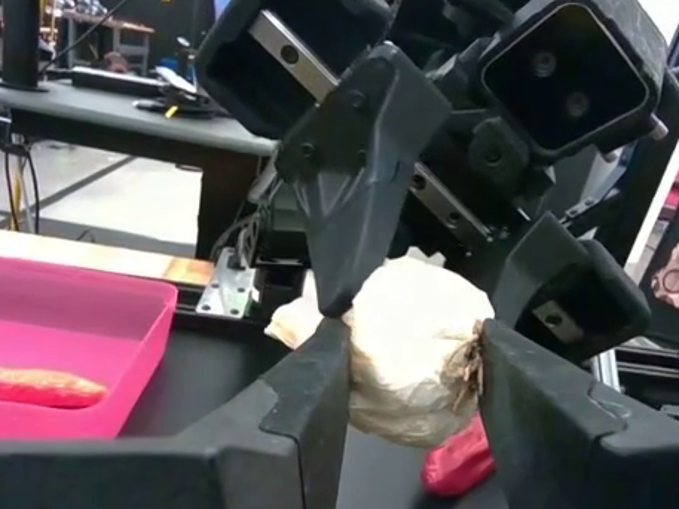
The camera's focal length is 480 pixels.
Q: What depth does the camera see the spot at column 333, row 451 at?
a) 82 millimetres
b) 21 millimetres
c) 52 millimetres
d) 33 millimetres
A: a)
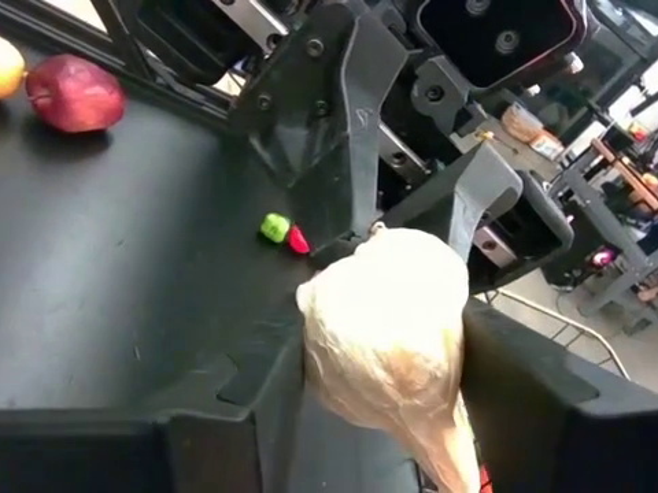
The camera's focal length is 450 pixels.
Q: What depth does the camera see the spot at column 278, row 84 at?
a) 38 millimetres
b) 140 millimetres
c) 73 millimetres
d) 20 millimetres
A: b)
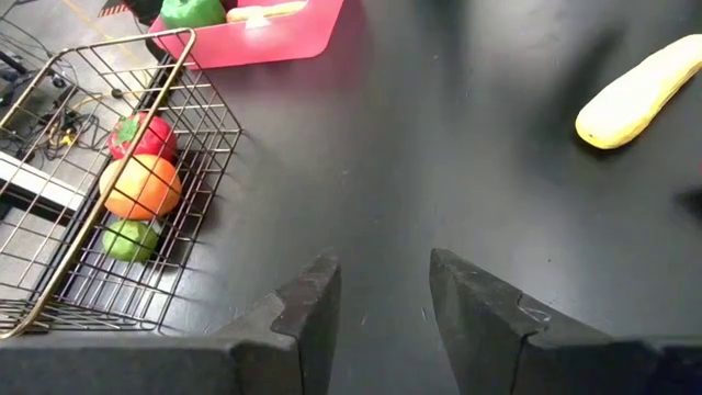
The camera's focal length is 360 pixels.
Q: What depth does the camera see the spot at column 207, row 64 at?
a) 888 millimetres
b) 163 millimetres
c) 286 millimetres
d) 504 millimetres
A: d)
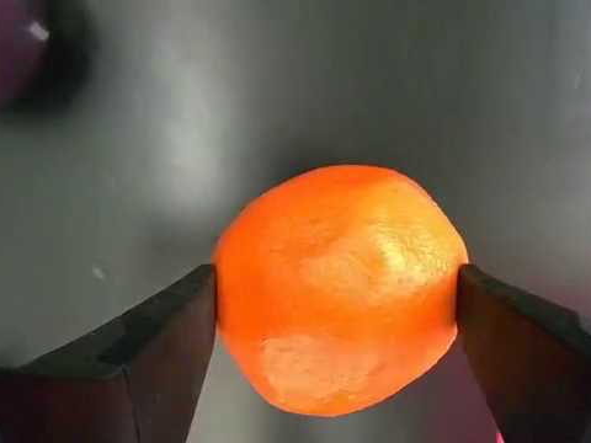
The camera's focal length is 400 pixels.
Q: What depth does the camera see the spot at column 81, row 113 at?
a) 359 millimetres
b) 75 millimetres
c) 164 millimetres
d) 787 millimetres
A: c)
